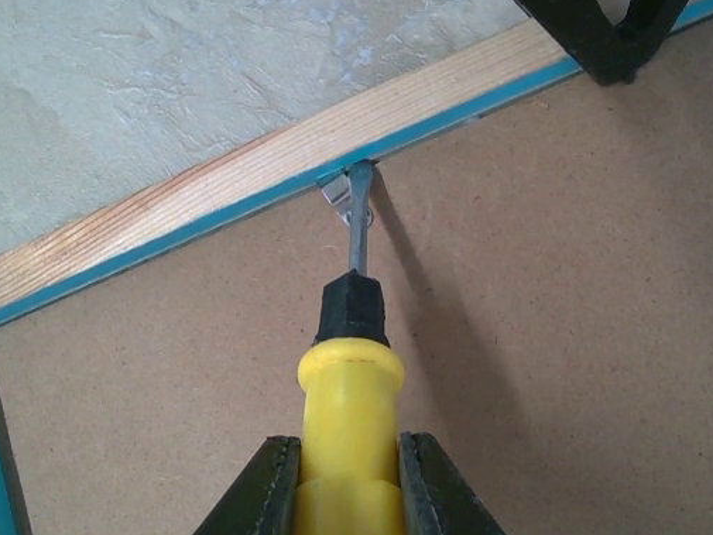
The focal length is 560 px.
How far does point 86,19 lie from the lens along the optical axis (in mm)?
185

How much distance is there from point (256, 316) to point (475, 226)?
2.44 inches

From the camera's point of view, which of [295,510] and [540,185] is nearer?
[295,510]

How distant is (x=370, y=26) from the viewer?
0.17m

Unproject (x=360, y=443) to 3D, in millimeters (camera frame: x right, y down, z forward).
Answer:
(1, 28, 86)

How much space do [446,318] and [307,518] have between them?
0.07m

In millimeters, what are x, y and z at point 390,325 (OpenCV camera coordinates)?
(9, 15, 142)

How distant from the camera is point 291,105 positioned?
16.8 centimetres

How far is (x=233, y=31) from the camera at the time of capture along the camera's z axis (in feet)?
0.58

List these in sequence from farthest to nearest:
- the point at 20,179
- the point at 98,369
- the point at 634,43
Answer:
the point at 20,179 → the point at 98,369 → the point at 634,43

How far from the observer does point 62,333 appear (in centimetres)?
15.3

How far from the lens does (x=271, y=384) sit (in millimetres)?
142

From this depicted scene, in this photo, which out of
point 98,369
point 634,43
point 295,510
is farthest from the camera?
point 98,369

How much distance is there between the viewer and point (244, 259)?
5.92 inches

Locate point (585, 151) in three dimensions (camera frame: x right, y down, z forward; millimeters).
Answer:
(59, -30, 142)

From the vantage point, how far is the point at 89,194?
172 mm

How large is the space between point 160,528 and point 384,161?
11.2 cm

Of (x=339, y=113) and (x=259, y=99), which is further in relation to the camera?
(x=259, y=99)

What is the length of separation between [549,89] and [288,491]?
123mm

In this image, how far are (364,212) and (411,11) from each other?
0.238ft

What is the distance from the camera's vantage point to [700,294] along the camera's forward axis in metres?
0.13

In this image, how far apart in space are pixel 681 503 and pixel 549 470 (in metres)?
0.03

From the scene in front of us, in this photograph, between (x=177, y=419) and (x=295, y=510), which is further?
(x=177, y=419)
